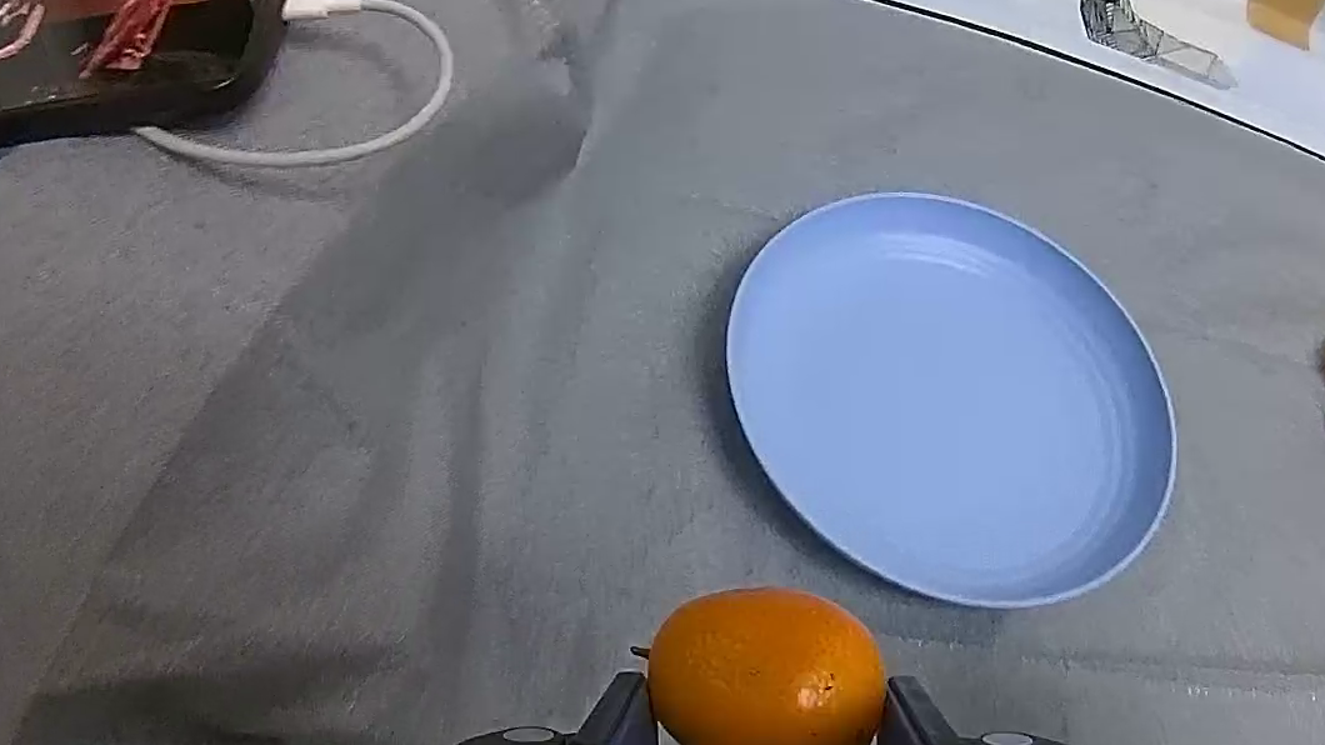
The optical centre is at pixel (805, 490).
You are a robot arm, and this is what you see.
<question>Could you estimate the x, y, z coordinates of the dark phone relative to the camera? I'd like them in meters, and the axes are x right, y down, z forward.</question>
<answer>(-0.158, -0.116, 0.185)</answer>
